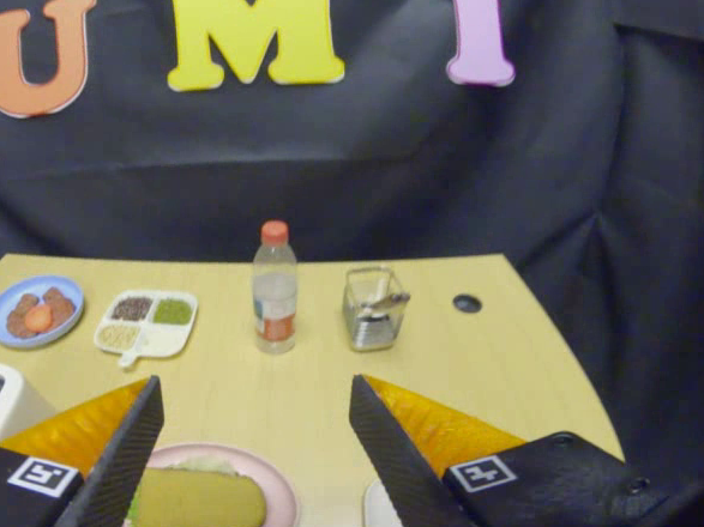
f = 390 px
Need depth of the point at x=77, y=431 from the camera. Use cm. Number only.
8.4

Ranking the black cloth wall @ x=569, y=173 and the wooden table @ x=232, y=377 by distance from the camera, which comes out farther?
black cloth wall

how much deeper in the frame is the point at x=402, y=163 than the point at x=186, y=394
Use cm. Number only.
32.8

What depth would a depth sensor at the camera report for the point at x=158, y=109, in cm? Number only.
63.2

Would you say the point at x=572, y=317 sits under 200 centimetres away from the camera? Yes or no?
Yes

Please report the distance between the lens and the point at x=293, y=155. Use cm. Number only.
74.4

